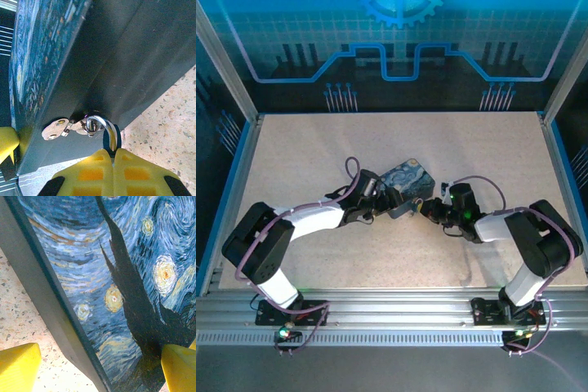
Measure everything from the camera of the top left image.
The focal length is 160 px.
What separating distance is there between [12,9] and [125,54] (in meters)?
0.807

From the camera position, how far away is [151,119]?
0.368 ft

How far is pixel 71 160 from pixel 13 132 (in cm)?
11.8

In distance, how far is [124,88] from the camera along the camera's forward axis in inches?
3.28

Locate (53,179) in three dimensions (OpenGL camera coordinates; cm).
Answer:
(-1.7, -3.2, -6.3)

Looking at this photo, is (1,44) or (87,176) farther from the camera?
(1,44)

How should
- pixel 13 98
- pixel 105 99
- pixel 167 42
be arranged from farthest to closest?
pixel 13 98
pixel 105 99
pixel 167 42

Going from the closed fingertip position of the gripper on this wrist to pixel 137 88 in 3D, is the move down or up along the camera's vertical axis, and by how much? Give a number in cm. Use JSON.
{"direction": "up", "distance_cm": 4.1}

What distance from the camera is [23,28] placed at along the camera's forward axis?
0.378 ft

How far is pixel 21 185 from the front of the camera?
0.560 m

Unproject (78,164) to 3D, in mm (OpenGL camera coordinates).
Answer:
(-9, -31, -75)

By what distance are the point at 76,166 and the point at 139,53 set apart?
0.057m

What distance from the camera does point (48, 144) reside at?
0.099 m

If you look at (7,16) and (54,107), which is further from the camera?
(7,16)

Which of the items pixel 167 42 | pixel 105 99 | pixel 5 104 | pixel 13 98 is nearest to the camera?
pixel 167 42

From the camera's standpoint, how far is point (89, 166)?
0.073 m

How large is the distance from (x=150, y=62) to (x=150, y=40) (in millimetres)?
13

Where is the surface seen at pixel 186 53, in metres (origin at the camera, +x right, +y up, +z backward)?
(0.044, 0.022, -0.076)

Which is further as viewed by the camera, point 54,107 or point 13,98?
point 13,98

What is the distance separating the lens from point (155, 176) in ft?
0.201

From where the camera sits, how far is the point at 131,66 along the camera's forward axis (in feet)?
0.234

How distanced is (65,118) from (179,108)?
0.068 meters

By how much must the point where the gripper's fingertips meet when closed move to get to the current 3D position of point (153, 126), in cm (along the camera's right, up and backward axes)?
(3.0, 1.5, -1.8)

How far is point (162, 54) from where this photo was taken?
2.80 inches

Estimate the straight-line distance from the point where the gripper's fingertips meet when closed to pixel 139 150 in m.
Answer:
0.037

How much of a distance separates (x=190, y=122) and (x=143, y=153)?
4.4cm

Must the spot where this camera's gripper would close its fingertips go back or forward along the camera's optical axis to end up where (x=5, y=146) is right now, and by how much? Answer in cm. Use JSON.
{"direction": "forward", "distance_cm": 2.5}
